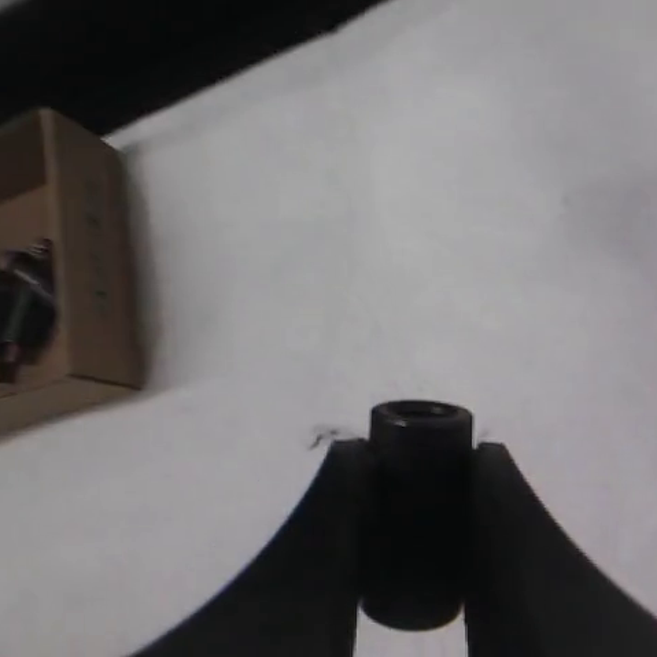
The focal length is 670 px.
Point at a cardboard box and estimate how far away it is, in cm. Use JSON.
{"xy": [48, 163], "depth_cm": 38.9}
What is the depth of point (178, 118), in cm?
44.3
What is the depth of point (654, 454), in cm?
29.1
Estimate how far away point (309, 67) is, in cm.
41.5
